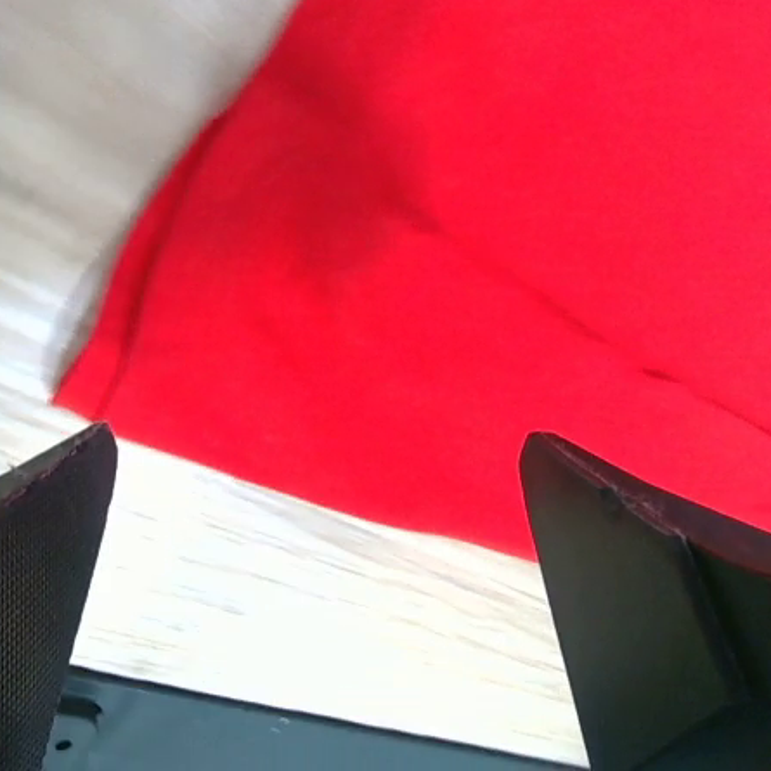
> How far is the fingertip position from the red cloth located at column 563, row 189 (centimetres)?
13.6
